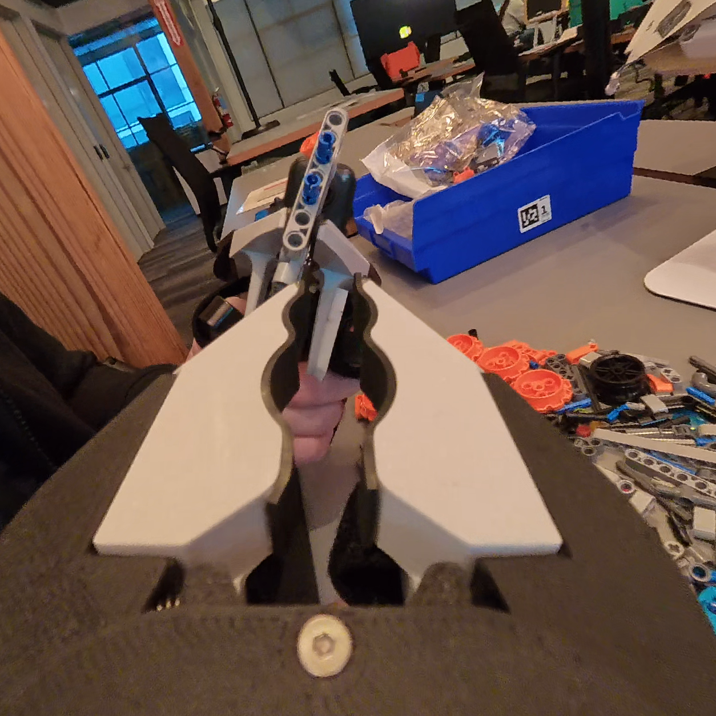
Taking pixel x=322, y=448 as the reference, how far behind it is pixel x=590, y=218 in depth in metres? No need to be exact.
0.28
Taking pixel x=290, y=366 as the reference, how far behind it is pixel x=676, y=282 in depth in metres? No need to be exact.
0.28
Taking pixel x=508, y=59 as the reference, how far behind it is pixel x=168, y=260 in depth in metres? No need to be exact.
2.04
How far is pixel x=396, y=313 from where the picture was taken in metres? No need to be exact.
0.11
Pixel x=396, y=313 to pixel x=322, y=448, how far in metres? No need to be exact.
0.16
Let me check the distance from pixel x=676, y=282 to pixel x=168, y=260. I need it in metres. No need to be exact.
4.58
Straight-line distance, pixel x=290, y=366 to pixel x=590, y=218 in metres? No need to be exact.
0.55
